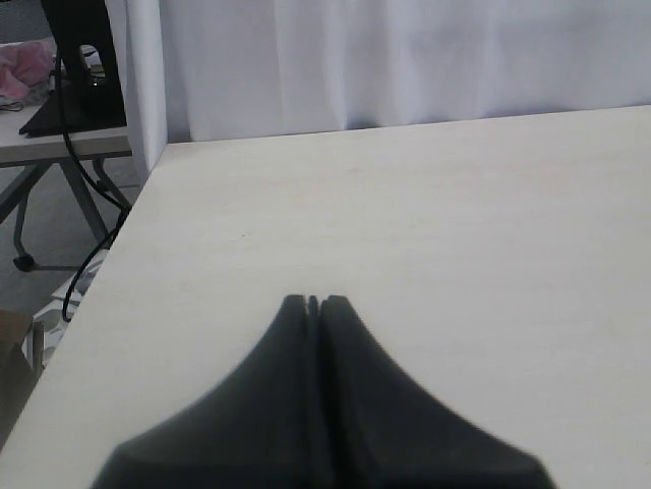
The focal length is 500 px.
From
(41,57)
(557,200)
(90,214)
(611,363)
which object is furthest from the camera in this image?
(90,214)

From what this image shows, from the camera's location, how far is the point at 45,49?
97.2 centimetres

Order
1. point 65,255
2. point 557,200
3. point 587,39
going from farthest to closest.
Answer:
point 65,255, point 587,39, point 557,200

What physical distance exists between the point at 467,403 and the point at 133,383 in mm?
227

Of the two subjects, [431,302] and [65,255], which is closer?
[431,302]

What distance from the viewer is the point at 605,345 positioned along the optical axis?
353 millimetres

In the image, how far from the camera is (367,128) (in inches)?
27.74

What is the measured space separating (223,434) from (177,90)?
0.653 m

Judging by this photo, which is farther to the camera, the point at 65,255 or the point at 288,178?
the point at 65,255

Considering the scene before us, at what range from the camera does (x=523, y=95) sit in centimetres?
69.6

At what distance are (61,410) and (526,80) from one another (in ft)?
2.132

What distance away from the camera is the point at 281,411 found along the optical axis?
0.068 metres

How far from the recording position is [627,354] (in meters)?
0.346

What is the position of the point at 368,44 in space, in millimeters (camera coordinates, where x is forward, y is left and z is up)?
(640, -57, 226)

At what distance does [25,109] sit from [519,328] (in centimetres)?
87.1

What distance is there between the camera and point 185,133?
695 mm

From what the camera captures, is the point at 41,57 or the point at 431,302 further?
the point at 41,57

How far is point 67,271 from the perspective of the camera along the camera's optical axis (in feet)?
5.565

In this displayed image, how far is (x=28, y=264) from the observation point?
1.733m

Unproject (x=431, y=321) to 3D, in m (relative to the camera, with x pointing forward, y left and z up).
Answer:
(0.384, -0.083, -0.076)

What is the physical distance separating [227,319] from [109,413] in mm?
105

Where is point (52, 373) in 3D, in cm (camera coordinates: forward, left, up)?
(36.9, 19.7, -11.0)

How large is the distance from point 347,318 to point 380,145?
1.865ft
